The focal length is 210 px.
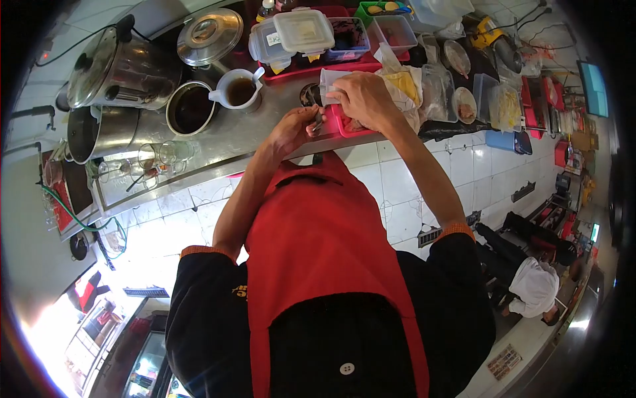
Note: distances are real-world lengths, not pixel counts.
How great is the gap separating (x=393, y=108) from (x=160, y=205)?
1.919 metres

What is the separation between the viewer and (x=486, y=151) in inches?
68.19

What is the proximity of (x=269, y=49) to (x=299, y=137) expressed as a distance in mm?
278

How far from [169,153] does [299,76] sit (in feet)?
1.891

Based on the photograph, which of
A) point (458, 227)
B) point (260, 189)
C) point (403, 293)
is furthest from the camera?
point (260, 189)

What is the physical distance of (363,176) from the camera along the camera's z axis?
5.610ft

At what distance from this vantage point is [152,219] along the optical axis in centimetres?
150.6

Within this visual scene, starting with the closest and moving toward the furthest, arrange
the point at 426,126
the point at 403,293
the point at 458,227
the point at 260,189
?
the point at 403,293
the point at 458,227
the point at 260,189
the point at 426,126

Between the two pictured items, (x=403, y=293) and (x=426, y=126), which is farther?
(x=426, y=126)

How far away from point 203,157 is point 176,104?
0.238 metres

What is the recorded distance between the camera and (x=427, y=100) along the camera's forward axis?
1.918 ft

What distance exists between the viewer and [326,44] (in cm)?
42.9

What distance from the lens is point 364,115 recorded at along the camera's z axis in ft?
1.088

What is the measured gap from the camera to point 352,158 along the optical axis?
5.441 ft

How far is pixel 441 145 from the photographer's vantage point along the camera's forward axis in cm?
161.9

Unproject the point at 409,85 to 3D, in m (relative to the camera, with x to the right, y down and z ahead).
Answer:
(0.290, -0.346, 0.499)

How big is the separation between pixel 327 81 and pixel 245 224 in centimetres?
35.8

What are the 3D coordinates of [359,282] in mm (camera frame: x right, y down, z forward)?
(47, 85, 196)

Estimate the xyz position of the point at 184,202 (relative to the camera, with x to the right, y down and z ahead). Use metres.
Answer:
(-1.114, 0.019, 1.502)

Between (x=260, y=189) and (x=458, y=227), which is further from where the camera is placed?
(x=260, y=189)

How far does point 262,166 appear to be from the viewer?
0.405 meters

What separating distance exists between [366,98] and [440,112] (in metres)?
0.614
